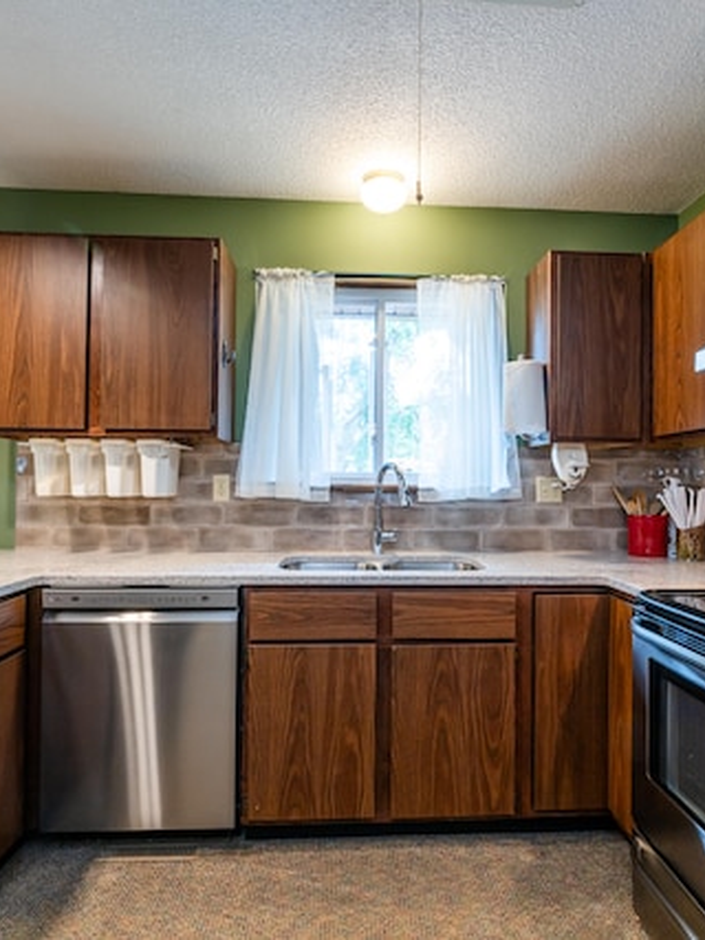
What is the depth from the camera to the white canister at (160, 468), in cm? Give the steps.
Edge pixels: (160, 439), (160, 497)
Physical span across the view ≈ 22.9 cm
Apparent span = 497 − 439 = 58 px
Focal length ≈ 650 px
Depth = focal length × physical span / apparent span = 650 × 22.9 / 58 = 256.6 cm
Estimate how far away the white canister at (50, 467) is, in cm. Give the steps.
Edge pixels: (46, 438), (52, 497)
Physical span across the view ≈ 23.5 cm
Apparent span = √((52 − 46)² + (497 − 438)²) = 59 px
Depth = focal length × physical span / apparent span = 650 × 23.5 / 59 = 258.9 cm
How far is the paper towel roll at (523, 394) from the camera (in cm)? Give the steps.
Edge pixels: (525, 358), (526, 438)
Physical span across the view ≈ 31.5 cm
Apparent span = √((526 − 525)² + (438 − 358)²) = 80 px
Depth = focal length × physical span / apparent span = 650 × 31.5 / 80 = 255.9 cm
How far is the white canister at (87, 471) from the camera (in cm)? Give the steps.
Edge pixels: (83, 438), (88, 497)
Physical span across the view ≈ 23.1 cm
Apparent span = √((88 − 83)² + (497 − 438)²) = 59 px
Depth = focal length × physical span / apparent span = 650 × 23.1 / 59 = 254.5 cm
